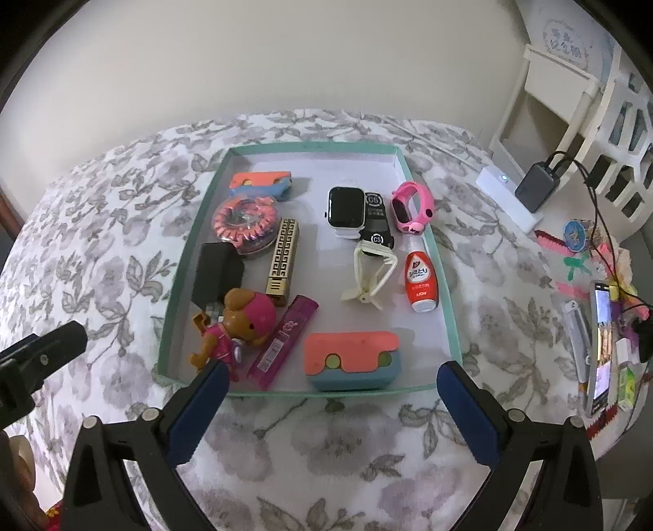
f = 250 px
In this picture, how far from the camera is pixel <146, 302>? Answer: That's 21cm.
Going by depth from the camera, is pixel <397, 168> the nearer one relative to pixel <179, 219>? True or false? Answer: False
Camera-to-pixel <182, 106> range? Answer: About 38cm.
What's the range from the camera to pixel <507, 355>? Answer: Estimated at 20cm.
